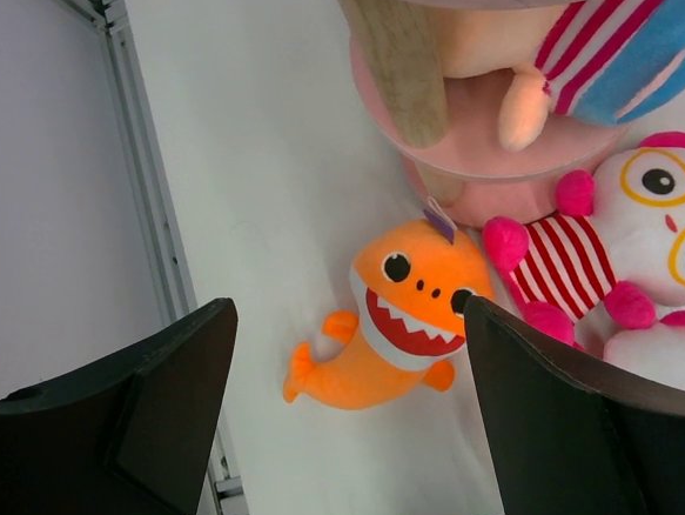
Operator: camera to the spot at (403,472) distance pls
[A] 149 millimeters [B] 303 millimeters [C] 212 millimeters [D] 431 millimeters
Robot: D
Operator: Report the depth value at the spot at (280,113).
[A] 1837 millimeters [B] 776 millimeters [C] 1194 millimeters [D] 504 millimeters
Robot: D
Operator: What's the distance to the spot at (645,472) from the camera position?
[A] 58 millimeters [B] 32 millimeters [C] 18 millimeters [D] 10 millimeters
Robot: A
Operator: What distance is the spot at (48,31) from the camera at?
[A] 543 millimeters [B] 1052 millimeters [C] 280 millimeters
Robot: A
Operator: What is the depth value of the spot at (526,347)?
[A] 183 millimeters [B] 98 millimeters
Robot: B
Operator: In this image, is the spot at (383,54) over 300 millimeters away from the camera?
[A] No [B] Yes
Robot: A
